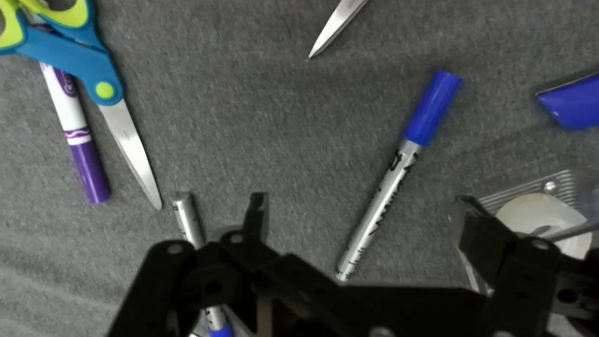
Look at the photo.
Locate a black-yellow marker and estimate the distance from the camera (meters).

No black-yellow marker in this image.

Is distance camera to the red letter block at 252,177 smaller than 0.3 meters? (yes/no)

No red letter block in view.

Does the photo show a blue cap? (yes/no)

Yes.

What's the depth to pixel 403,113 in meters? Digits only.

0.226

